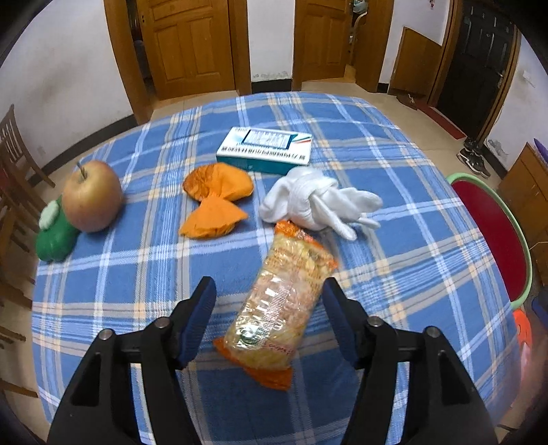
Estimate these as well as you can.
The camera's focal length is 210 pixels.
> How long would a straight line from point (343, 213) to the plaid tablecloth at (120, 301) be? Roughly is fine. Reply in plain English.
The distance is about 179mm.
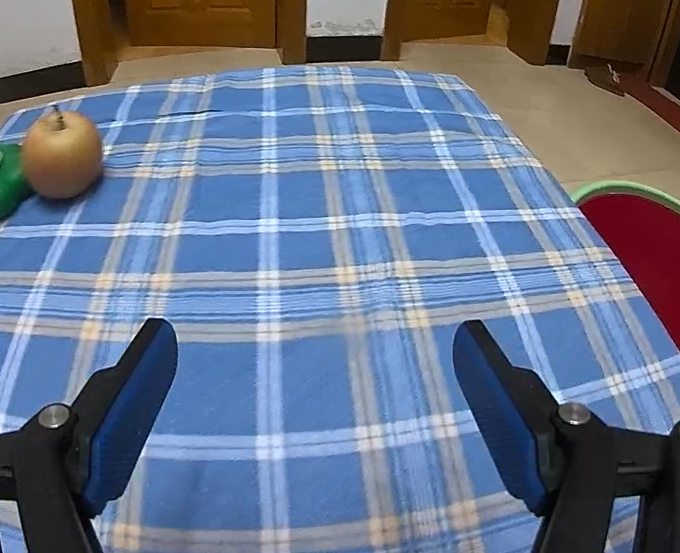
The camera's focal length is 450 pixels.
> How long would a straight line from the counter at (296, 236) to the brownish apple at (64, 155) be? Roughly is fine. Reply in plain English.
The distance is about 180mm.
